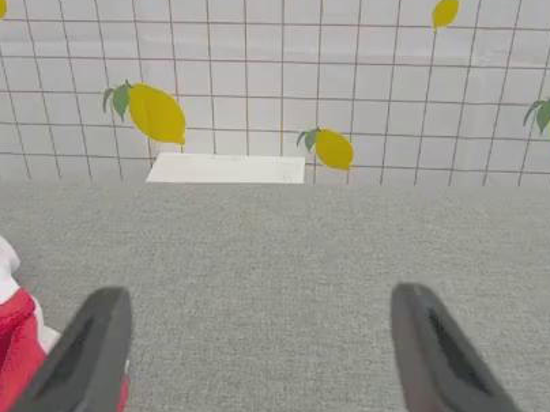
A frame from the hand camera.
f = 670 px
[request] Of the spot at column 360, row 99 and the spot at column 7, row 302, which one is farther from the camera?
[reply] the spot at column 360, row 99
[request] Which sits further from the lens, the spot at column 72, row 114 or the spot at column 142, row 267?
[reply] the spot at column 72, row 114
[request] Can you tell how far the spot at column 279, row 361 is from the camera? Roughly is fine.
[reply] approx. 11 inches
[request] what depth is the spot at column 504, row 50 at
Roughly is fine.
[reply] approx. 35 inches
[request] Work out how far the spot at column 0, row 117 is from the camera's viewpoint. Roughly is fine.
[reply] approx. 38 inches
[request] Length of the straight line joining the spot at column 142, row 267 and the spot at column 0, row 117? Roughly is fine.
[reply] approx. 28 inches
